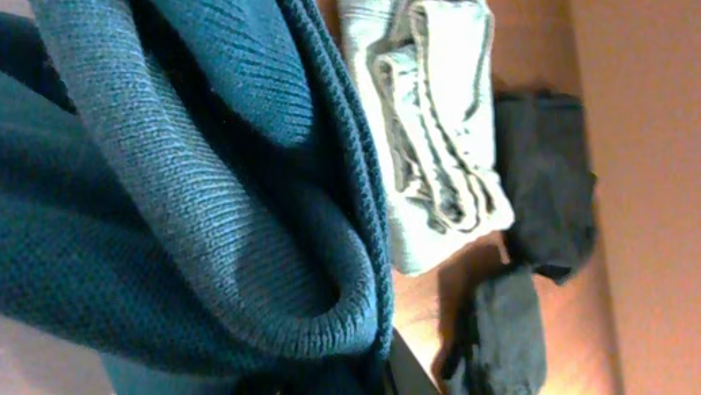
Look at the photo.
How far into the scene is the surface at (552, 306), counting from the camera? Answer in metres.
That's 0.579 m.
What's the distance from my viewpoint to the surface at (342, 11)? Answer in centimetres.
Its depth is about 33.6 cm.
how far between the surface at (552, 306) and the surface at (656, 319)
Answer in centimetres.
roughly 23.6 cm
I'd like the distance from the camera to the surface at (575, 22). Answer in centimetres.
I'd estimate 66.5 cm.
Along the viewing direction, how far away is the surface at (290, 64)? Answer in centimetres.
About 8.7 cm from the camera.
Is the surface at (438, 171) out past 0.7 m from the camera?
no
